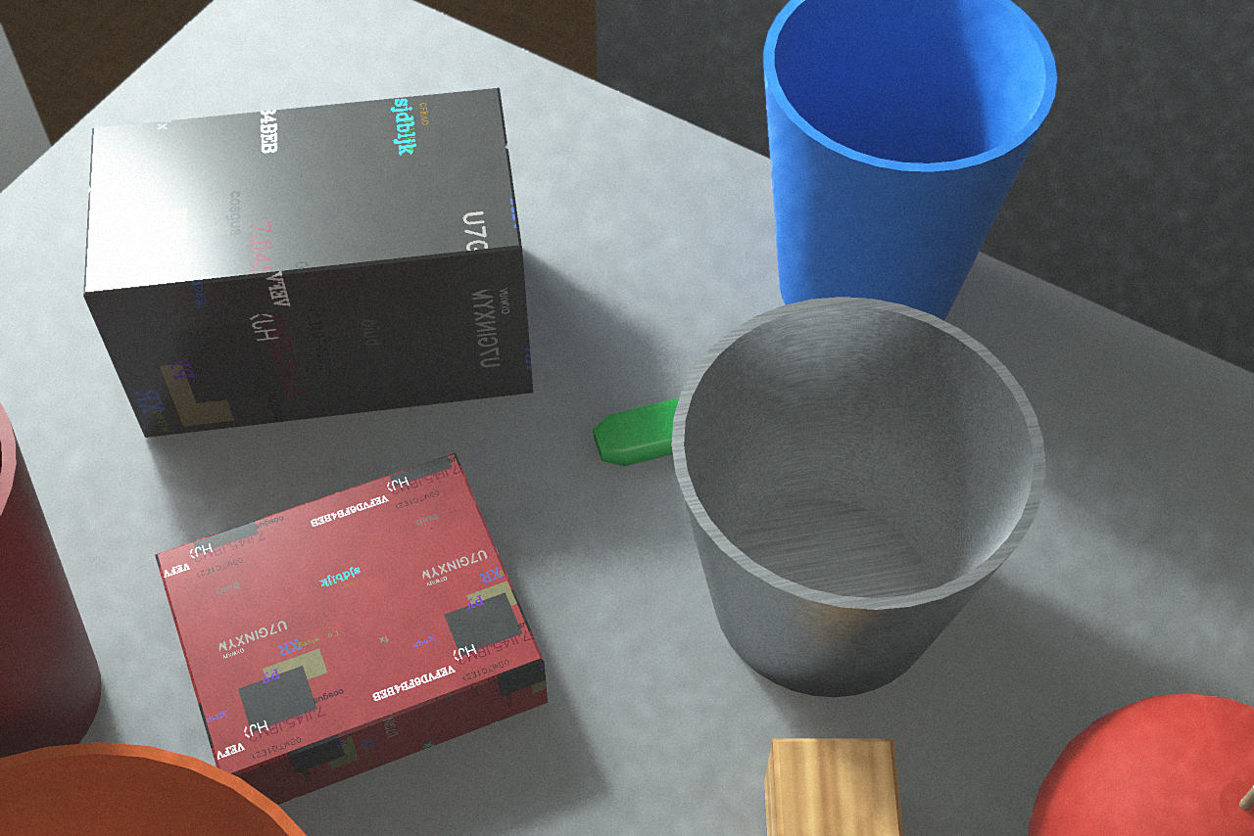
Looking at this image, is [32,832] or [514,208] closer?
[32,832]

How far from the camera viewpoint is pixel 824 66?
0.492 m

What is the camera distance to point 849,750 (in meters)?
0.411

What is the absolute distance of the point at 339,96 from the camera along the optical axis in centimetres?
58.0

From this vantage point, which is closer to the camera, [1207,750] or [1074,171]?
[1207,750]

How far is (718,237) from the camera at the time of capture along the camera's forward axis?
54.5cm

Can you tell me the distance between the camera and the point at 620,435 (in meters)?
0.491

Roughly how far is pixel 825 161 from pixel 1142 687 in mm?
170

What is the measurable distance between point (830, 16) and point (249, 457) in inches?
8.54

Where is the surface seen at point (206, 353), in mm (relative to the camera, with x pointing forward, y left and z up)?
(469, 120, 18)

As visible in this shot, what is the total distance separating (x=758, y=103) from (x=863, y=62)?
1.383 feet

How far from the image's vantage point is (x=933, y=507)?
459 mm

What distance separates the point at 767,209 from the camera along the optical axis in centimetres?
55.1

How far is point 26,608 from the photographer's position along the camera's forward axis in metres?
0.381

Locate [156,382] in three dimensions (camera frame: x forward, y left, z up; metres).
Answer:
(0.476, 0.137, 0.010)

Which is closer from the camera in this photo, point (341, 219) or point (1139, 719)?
point (1139, 719)

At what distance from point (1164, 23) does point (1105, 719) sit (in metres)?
0.437
